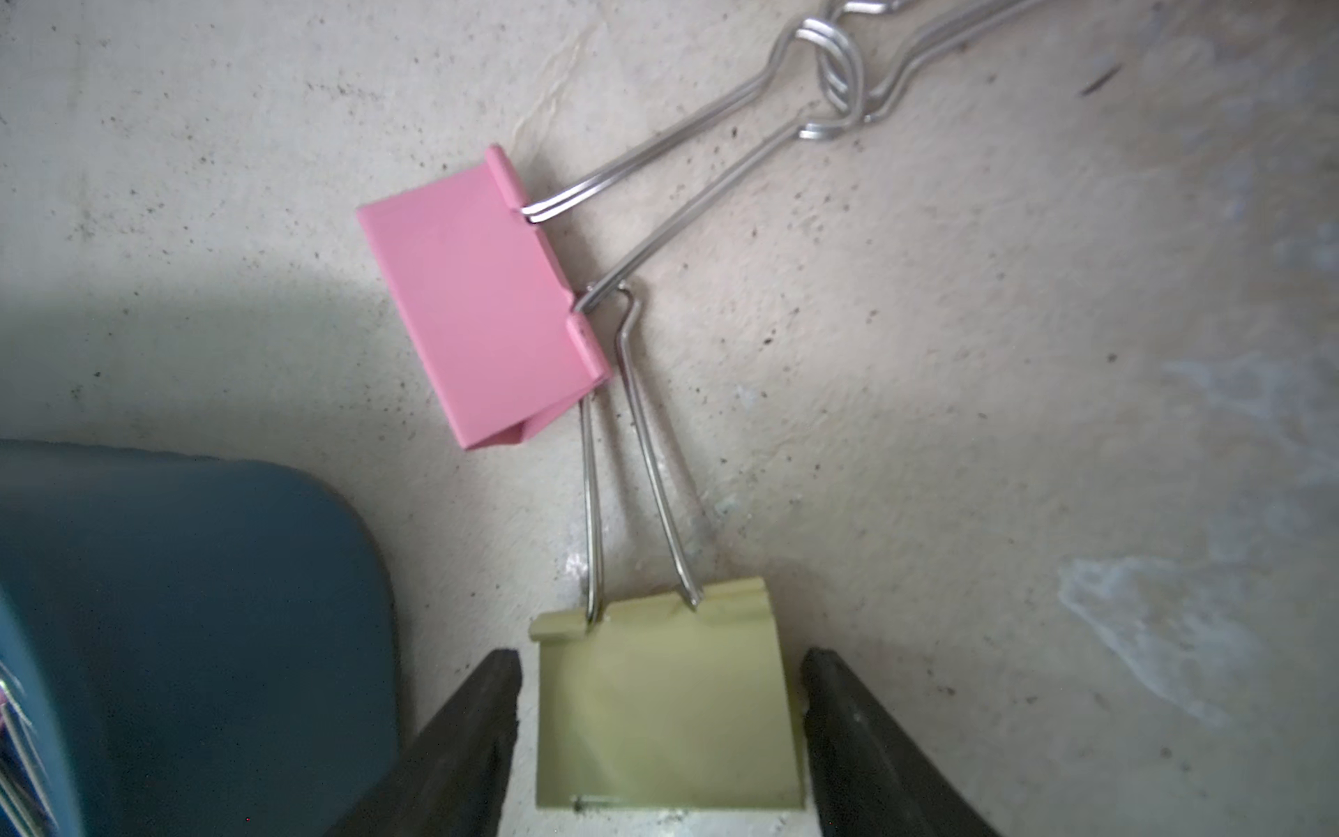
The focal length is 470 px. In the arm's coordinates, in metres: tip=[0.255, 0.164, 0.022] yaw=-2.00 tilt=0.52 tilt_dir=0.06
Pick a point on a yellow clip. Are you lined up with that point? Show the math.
Yellow clip: at (667, 716)
Going straight down, the gripper lands at: (665, 684)
Offset right in the picture ~ 0.002 m
Offset up in the picture ~ -0.002 m
Picture right, in the arm's axes = (cos(yaw), sin(yaw)) = (cos(-2.00), sin(-2.00)) = (-0.416, -0.909)
Picture up, in the arm's axes = (-sin(yaw), cos(yaw)) = (0.909, -0.416)
Move = offset right * picture right + offset up * picture up = 0.002 * (-0.416, -0.909) + (-0.002) * (0.909, -0.416) = (-0.003, -0.001) m
Target = tip + move = (0.255, 0.164) + (-0.003, -0.001) = (0.252, 0.163) m
Length of the move = sqrt((-0.003)**2 + (-0.001)**2) = 0.003 m
Lined up (within 0.02 m)? 0.003 < 0.02, so yes
